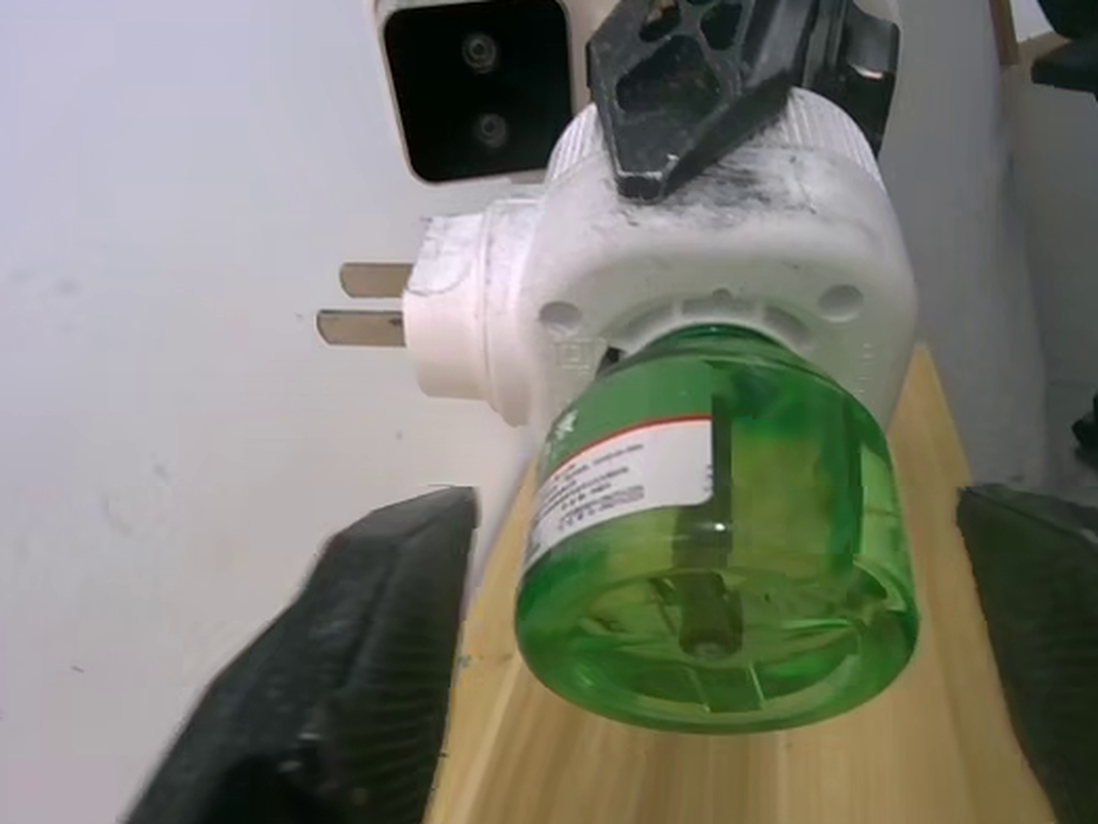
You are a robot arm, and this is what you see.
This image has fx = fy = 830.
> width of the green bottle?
about 4.0 cm
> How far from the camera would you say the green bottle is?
about 8.1 cm
